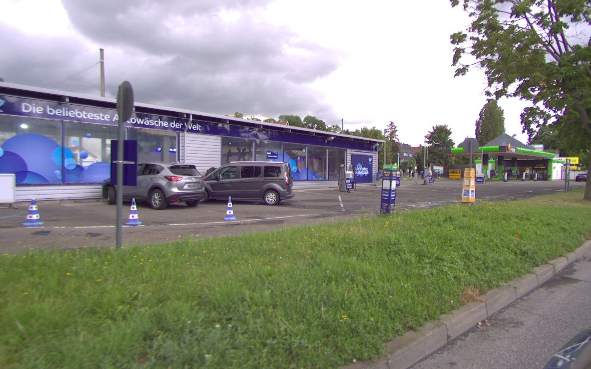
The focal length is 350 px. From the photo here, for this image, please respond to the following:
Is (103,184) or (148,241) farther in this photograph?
(103,184)

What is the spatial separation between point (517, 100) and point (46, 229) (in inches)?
1024

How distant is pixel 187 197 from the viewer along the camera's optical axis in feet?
39.5

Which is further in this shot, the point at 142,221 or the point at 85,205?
the point at 85,205

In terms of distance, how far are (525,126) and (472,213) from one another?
63.7 ft

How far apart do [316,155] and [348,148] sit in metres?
2.64

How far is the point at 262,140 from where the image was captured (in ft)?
73.0

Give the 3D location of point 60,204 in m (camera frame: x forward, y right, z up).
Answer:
(12.78, -8.78, -0.72)

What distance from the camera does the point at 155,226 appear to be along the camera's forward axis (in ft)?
27.6

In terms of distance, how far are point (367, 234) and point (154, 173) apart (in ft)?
28.2

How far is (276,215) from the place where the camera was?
10995mm

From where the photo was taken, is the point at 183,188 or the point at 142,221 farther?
the point at 183,188

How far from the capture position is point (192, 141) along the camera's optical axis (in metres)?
17.6

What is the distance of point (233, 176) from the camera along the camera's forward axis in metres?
14.7

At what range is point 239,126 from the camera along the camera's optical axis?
19744 mm

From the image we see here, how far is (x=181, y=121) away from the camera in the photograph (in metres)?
17.0

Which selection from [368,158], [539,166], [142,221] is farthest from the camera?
[539,166]

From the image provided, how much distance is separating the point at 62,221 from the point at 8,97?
6344 mm

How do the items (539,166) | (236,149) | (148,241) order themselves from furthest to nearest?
(539,166) > (236,149) > (148,241)

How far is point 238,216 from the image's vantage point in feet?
34.7

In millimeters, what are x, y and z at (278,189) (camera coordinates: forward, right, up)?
(14513, -735, -179)

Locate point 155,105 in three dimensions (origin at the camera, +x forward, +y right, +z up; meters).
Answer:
(15.25, -6.20, 3.35)

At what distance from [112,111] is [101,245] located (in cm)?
1024
